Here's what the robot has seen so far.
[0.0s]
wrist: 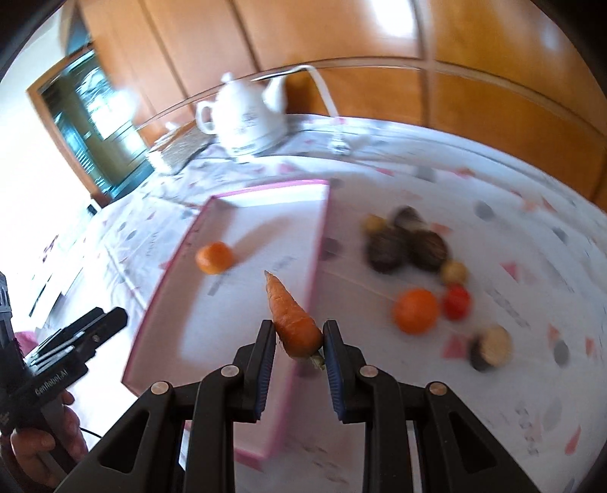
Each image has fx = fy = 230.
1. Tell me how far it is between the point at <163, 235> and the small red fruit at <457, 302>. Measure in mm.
447
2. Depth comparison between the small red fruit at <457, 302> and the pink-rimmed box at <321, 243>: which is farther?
pink-rimmed box
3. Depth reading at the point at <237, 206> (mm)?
341
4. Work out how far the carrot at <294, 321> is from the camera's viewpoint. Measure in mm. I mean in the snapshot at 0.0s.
112
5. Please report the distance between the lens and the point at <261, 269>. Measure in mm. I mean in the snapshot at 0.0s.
255
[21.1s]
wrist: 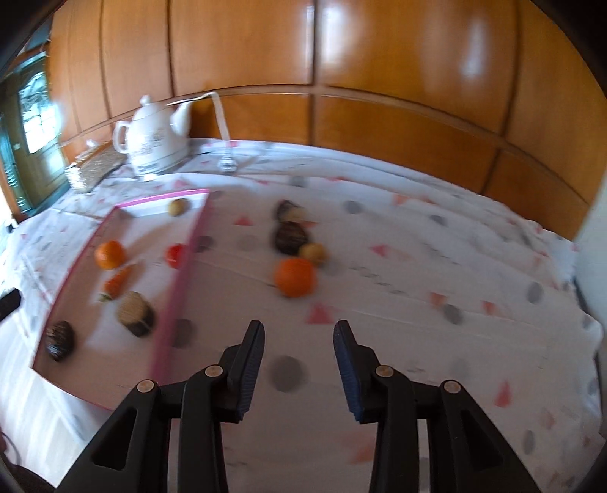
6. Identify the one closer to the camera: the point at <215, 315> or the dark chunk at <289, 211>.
point at <215, 315>
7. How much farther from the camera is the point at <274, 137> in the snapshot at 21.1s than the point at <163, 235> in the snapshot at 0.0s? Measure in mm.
81
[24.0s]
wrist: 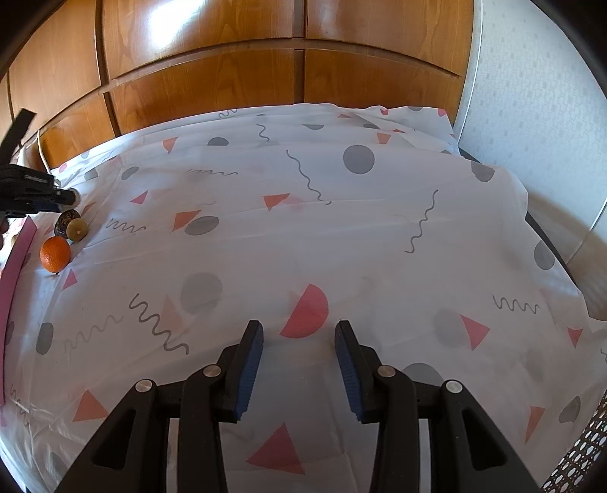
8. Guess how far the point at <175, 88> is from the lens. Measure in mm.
294
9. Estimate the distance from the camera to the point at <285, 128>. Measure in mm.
274
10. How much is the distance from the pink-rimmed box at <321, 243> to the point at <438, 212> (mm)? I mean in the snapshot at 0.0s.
157
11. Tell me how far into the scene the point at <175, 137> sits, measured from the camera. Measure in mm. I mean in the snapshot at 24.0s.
258
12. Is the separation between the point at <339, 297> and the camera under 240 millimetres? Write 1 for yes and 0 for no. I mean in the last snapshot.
1
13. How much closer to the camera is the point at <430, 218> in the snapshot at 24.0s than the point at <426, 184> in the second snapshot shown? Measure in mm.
200
